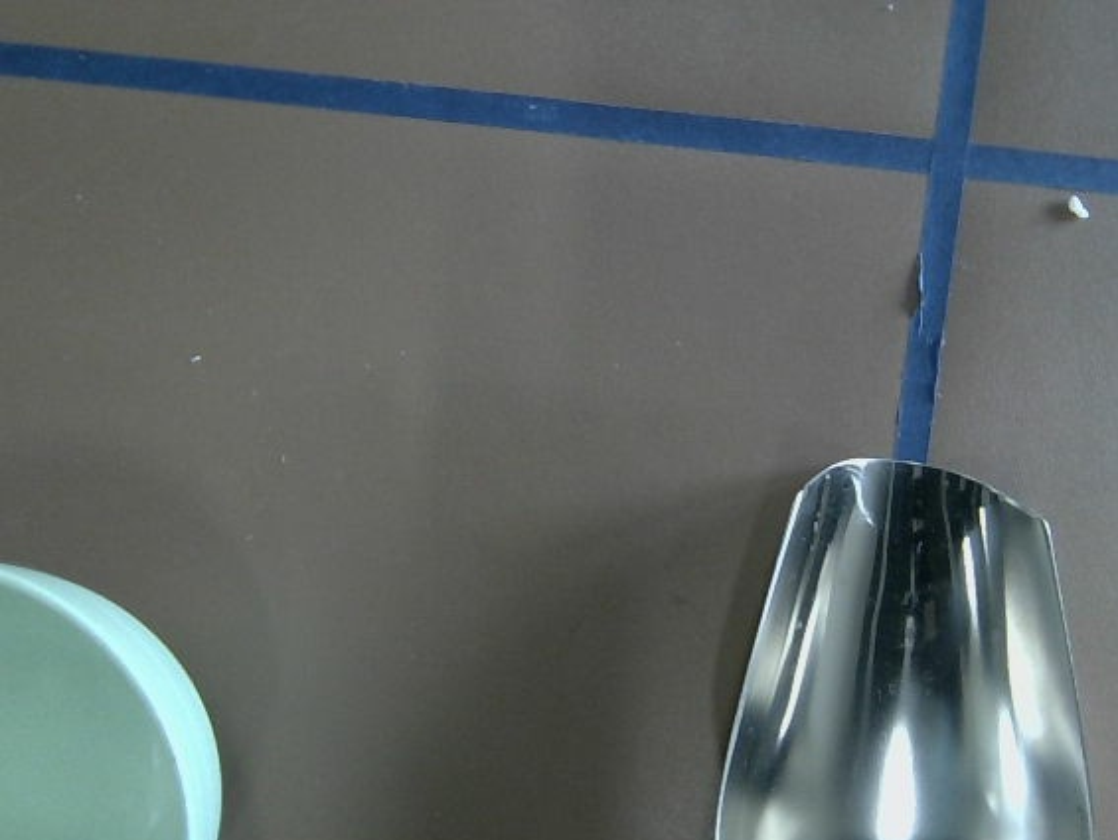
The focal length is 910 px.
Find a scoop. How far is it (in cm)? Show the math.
Position in the image: (905, 809)
Edges: (739, 704), (1077, 704)
Size in pixels = 1077 - 739 = 338 px
Actual size ~ 9.6 cm
Distance from the camera = focal length * actual size / size in pixels = 910 * 9.6 / 338 = 25.8 cm
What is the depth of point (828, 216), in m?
0.268
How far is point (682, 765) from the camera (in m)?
0.272
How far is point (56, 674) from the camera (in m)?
0.274
